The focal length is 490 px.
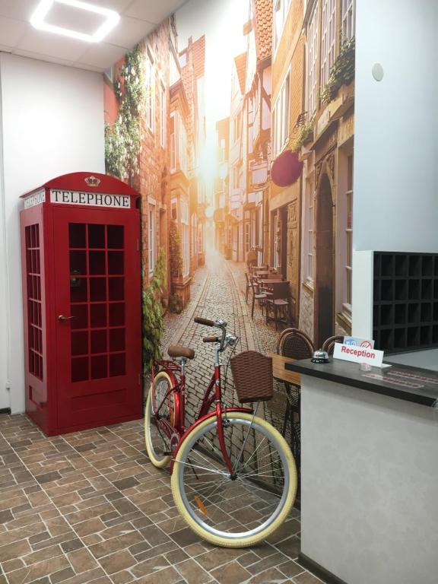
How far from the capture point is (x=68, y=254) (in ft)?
13.7

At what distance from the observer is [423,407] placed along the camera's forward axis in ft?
5.99

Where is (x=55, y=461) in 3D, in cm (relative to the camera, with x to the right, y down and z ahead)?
(-122, 127, 366)

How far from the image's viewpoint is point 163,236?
4.27 metres

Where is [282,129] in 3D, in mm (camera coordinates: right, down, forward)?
(382, -977, 2949)

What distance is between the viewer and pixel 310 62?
8.94 ft

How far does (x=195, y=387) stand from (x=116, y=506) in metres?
1.11

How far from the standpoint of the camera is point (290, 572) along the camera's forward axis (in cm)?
234

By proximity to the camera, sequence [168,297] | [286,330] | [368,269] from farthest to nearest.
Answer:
[168,297]
[286,330]
[368,269]

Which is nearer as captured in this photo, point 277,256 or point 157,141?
point 277,256

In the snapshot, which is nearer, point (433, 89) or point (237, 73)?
point (433, 89)

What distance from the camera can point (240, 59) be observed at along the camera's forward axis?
331 centimetres

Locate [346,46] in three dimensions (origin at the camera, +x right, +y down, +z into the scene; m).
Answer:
(0.64, -1.23, 2.45)

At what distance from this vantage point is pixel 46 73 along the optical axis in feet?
15.8

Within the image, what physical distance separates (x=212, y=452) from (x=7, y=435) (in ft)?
6.12

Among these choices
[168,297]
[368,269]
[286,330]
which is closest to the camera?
[368,269]

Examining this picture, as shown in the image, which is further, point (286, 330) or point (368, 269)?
point (286, 330)

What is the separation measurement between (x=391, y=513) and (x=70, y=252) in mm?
3519

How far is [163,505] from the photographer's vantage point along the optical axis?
2988 mm

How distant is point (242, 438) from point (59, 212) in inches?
93.7

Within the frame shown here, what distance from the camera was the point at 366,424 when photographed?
204 cm

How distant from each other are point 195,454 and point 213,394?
3.13ft

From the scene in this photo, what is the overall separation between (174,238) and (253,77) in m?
1.45
